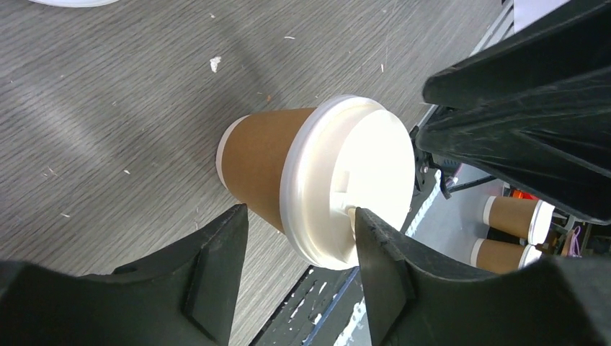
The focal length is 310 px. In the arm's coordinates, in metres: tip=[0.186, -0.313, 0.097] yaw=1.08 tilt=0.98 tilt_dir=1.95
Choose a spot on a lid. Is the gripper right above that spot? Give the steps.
Lid: pixel (349, 165)
Spot straight below the gripper: (300, 212)
Error right in the image ≈ 0.005 m
Error up in the image ≈ 0.024 m
Image right, in the arm's axes = (cos(yaw), sin(yaw)) = (cos(1.08), sin(1.08)) = (0.471, 0.882)
Image up, in the arm's axes = (-sin(yaw), cos(yaw)) = (-0.882, 0.471)
Move = error right × image right + error up × image up = 0.005 × (0.471, 0.882) + 0.024 × (-0.882, 0.471) = (-0.019, 0.016) m
Goal = tip + move = (0.186, -0.313) + (-0.019, 0.016) = (0.167, -0.297) m
Distance to move = √((-0.019)² + 0.016²) = 0.025 m
Lined up (within 0.02 m)? 0.025 ≥ 0.02, so no
